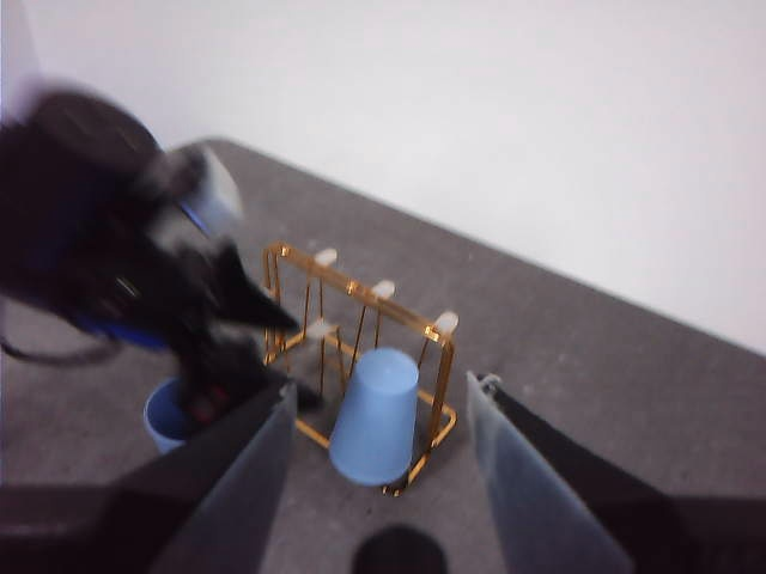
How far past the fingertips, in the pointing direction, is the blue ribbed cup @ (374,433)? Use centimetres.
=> 28
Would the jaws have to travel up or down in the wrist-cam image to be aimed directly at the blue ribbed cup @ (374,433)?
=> down
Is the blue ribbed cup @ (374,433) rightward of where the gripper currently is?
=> Nope.
